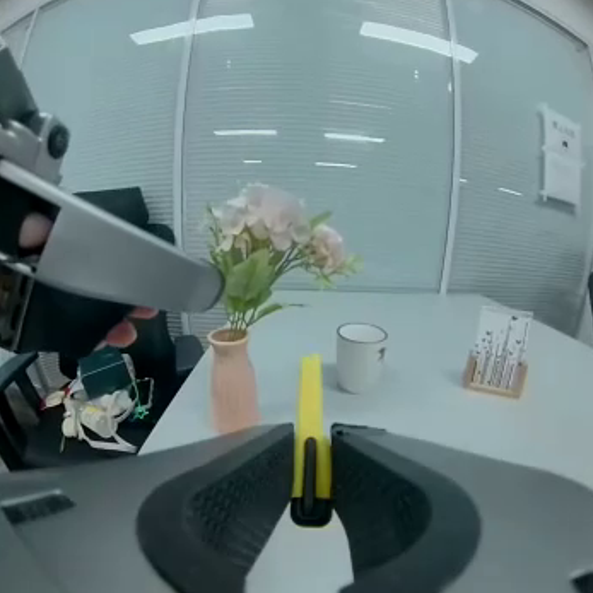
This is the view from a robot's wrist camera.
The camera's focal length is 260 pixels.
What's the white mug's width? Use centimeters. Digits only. 6.9
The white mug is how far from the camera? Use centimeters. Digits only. 35.8
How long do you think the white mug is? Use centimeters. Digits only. 11.1
